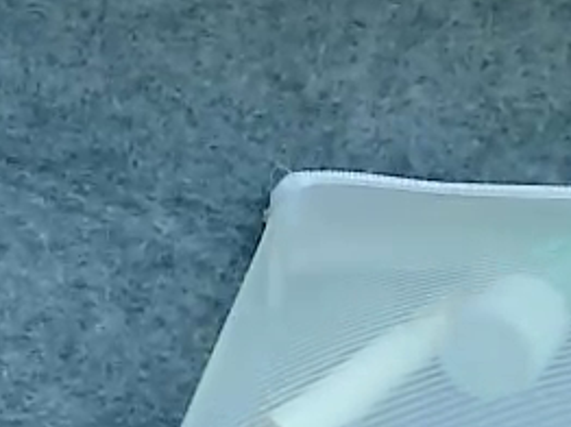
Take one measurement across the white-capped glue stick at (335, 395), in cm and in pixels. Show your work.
Real span ≈ 1.4 cm
Opposite edges: (322, 377), (354, 422)
Apparent span = √((354 − 322)² + (422 − 377)²) = 55 px
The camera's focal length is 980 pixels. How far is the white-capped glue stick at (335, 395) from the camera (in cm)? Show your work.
Depth = focal length × real span ÷ apparent span = 980 × 1.4 ÷ 55 = 24.9 cm
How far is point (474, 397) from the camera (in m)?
0.25
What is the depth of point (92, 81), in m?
0.29
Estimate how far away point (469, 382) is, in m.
0.26
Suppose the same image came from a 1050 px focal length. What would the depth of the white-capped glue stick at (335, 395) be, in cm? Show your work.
Depth = focal length × real span ÷ apparent span = 1050 × 1.4 ÷ 55 = 26.7 cm
